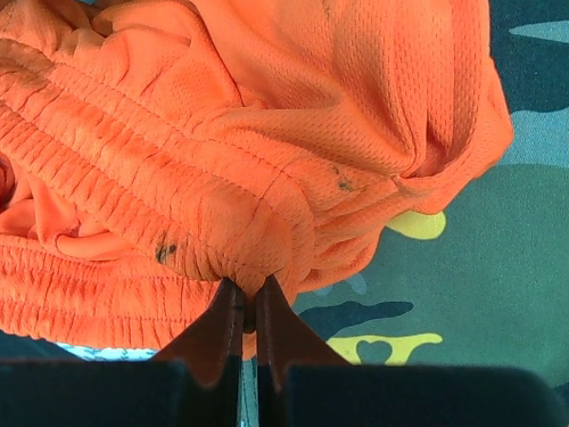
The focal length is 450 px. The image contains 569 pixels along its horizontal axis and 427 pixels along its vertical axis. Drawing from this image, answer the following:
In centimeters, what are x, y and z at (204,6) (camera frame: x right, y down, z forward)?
(-2.7, -7.1, 15.2)

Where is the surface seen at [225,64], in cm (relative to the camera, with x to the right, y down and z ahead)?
(-2.0, -5.1, 15.3)

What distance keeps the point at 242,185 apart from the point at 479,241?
4.57 inches

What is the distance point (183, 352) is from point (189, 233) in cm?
5.8

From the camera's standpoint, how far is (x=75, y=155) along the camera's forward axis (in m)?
0.148

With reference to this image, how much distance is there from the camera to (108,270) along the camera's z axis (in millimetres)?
210

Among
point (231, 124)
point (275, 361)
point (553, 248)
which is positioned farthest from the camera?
point (553, 248)

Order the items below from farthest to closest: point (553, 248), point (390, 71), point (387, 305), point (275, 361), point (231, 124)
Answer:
point (387, 305) → point (553, 248) → point (231, 124) → point (390, 71) → point (275, 361)

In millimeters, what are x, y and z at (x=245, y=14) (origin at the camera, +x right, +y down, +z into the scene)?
(-13, -66, 149)

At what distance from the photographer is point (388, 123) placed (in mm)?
132

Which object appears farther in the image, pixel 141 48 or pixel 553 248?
pixel 553 248

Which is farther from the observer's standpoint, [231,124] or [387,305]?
[387,305]

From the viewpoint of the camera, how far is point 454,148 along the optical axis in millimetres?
137

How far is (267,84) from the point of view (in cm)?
14.9

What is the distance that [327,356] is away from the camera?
0.082 metres

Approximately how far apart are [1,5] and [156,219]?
16.9cm

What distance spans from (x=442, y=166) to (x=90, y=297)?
165 millimetres

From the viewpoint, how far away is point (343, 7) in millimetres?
128

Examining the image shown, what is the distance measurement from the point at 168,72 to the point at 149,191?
4.3 centimetres

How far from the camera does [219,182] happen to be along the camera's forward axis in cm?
13.8

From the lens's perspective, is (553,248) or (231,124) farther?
(553,248)

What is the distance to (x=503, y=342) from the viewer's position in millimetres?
213

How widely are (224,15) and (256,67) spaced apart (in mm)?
21
